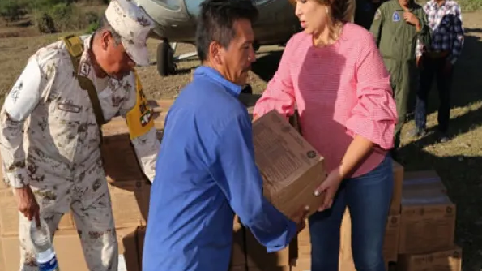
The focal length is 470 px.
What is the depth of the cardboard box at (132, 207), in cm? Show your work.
Opposite edges: (129, 181), (129, 227)
Actual span: about 31.7 cm
Span in pixels = 227 - 181 = 46 px
Depth = focal length * actual span / span in pixels = 470 * 31.7 / 46 = 323.9 cm
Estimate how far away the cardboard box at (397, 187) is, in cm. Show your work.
Opposite edges: (398, 162), (395, 214)
Actual span: about 34.1 cm
Span in pixels = sqrt((398 - 395)^2 + (214 - 162)^2) = 52 px
Depth = focal length * actual span / span in pixels = 470 * 34.1 / 52 = 308.2 cm
